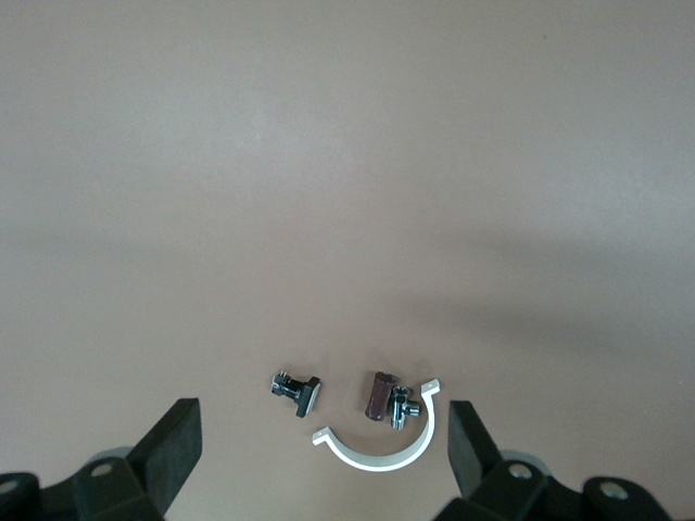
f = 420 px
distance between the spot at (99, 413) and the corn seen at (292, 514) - Not visible.
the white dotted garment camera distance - No white dotted garment in view.
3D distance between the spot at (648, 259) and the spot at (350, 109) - 42.9 centimetres.
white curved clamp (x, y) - (382, 461)
